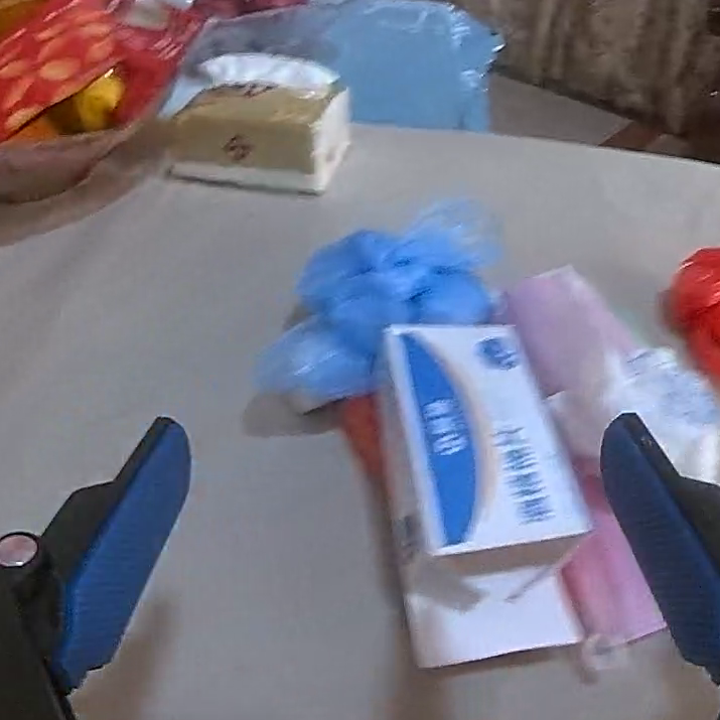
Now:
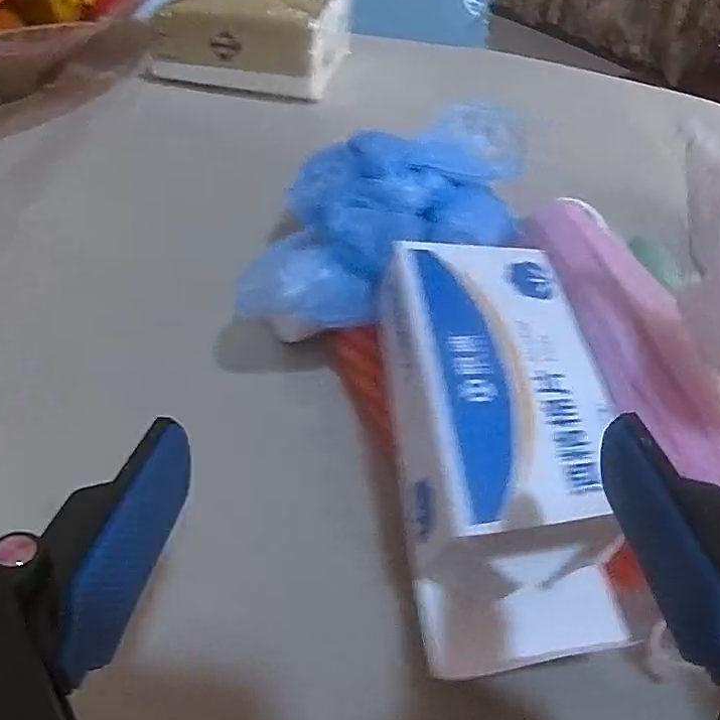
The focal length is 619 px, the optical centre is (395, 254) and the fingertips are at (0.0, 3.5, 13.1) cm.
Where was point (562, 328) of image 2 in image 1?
[522, 391]
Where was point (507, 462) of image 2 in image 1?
[472, 499]
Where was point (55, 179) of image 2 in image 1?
[95, 274]
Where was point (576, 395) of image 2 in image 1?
[532, 444]
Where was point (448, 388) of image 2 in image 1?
[426, 444]
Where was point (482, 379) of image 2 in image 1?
[453, 435]
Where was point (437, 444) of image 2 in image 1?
[417, 487]
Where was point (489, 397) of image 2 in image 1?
[458, 450]
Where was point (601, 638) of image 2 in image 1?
[559, 641]
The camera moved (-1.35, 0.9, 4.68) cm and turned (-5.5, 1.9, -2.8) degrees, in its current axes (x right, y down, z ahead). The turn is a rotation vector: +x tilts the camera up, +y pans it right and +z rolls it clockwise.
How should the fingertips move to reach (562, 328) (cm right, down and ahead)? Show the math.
Match in image 1: (522, 391)
Lens distortion: small
With the camera's turn undone = (522, 391) rotated by (5.5, -1.9, 2.8) degrees = (494, 335)
Disparity in x = 494 - 562 = -68 px
Pixels from centre = 494 - 395 = 99 px
Depth = (focal length × move right - pixels from centre × move ahead) / disparity = (619 × (-1.35) - 99 × 4.68) / (-68) = (-835.65 - 463.32) / (-68) = -1298.97 / (-68) = 19.1 cm
Right of the camera ≈ 5.3 cm
Down from the camera ≈ 2.4 cm
From the fingertips = (right, down, depth) - fingertips = (5.3, 2.4, 19.1) - (0.0, 3.5, 13.1) = (5.3, -1.1, 6.0) cm
If I closed now, would that point be between the fingertips? no
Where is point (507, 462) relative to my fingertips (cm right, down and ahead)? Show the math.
Match in image 1: (472, 499)
Lens distortion: noticeable, but triangulation still works here
With the camera's turn undone = (472, 499) rotated by (5.5, -1.9, 2.8) degrees = (439, 435)
Disparity in x = 439 - 507 = -68 px
Pixels from centre = 439 - 395 = 44 px
Depth = (focal length × move right - pixels from centre × move ahead) / disparity = (619 × (-1.35) - 44 × 4.68) / (-68) = (-835.65 - 205.92) / (-68) = -1041.57 / (-68) = 15.3 cm
Right of the camera ≈ 2.9 cm
Down from the camera ≈ 5.4 cm
From the fingertips = (right, down, depth) - fingertips = (2.9, 5.4, 15.3) - (0.0, 3.5, 13.1) = (2.9, 1.9, 2.2) cm
If I closed now, would that point be between the fingertips? no
